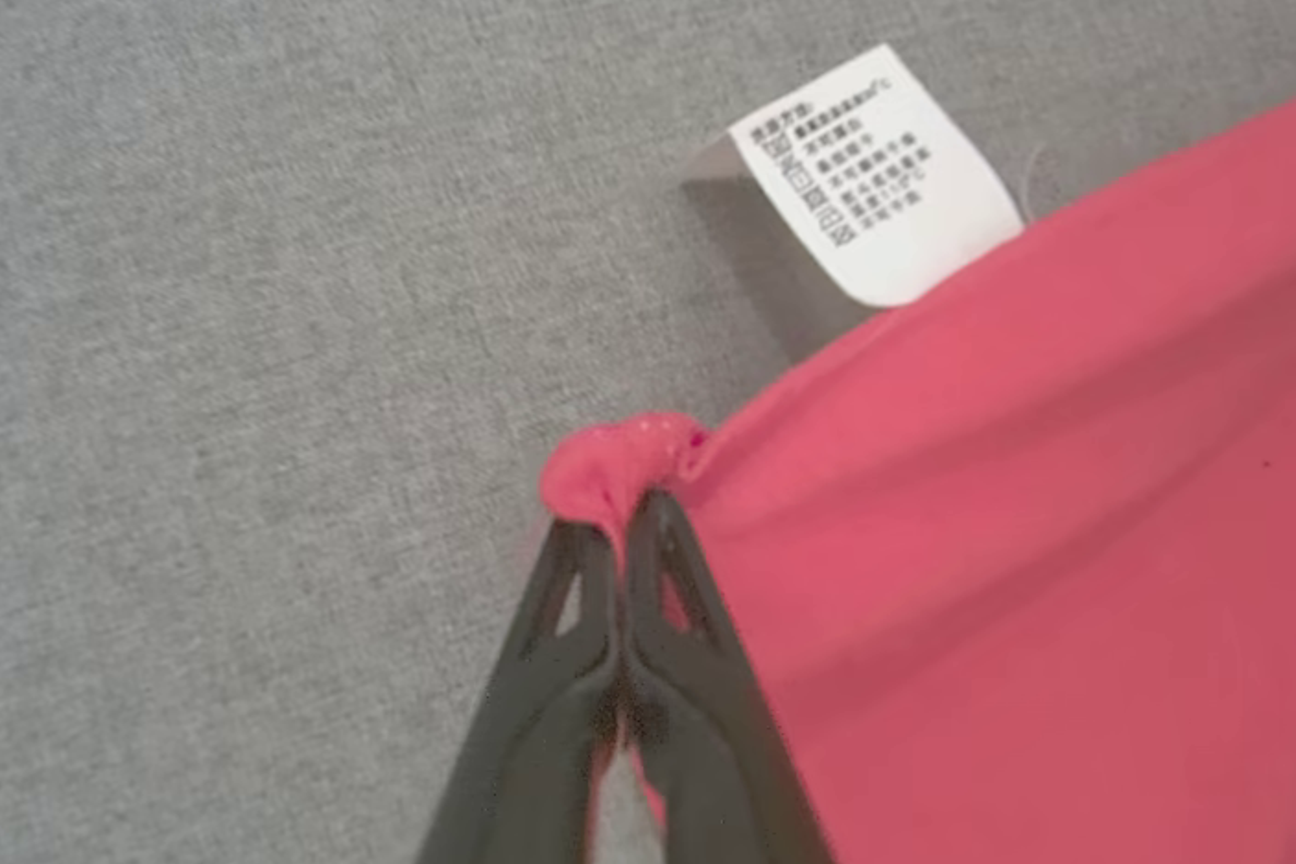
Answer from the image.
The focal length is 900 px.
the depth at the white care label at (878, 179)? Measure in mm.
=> ~124 millimeters
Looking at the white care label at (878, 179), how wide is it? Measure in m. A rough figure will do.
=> ~0.03 meters
